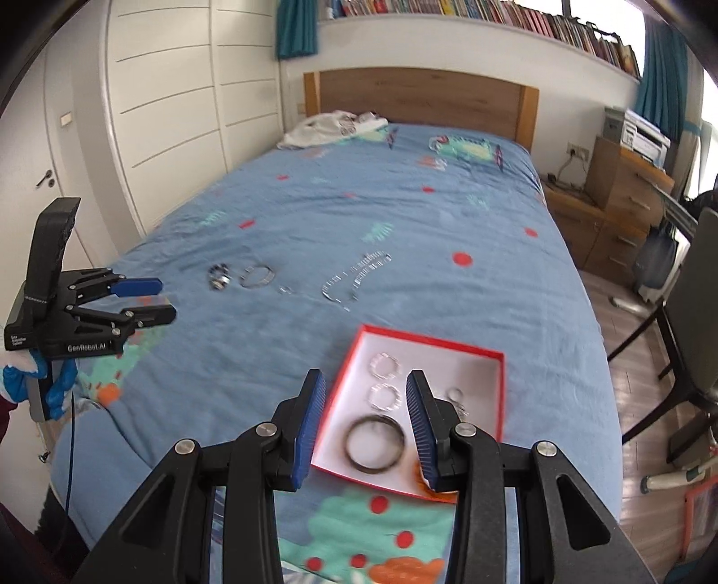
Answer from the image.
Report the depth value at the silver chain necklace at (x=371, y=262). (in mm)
The depth is 549 mm.
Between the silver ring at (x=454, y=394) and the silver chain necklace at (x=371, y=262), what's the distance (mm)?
Roughly 310 mm.
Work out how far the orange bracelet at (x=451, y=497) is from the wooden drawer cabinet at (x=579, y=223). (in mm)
approx 1638 mm
